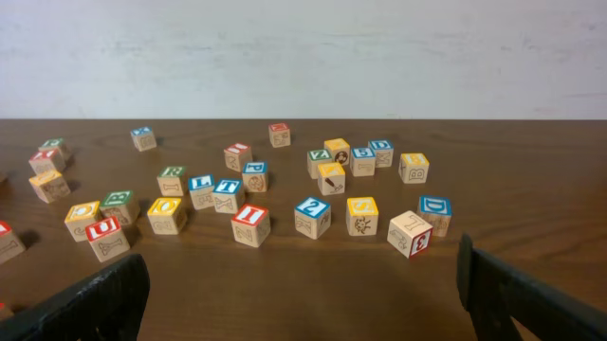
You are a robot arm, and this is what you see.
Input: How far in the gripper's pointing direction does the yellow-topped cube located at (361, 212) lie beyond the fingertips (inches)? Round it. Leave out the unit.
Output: 8
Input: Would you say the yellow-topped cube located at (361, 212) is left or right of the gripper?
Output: right
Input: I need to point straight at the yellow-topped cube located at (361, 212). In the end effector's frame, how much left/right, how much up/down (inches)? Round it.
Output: right 2, down 4
